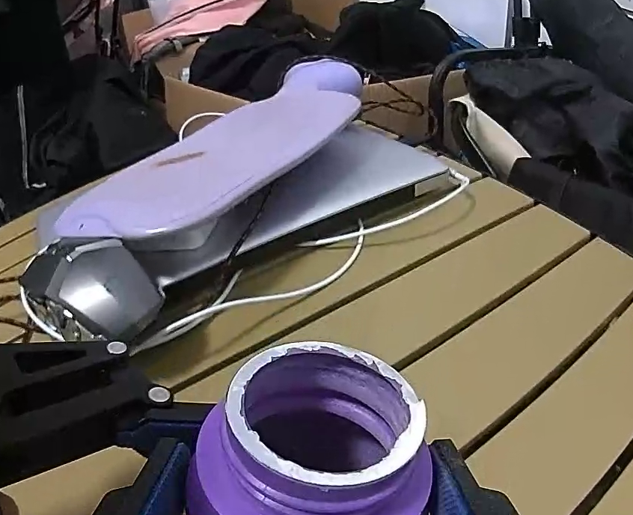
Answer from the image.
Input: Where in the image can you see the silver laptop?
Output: [359, 184]
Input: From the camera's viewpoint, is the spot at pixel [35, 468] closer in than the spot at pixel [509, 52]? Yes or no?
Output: Yes
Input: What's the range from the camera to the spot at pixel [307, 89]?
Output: 16.1 in from the camera.
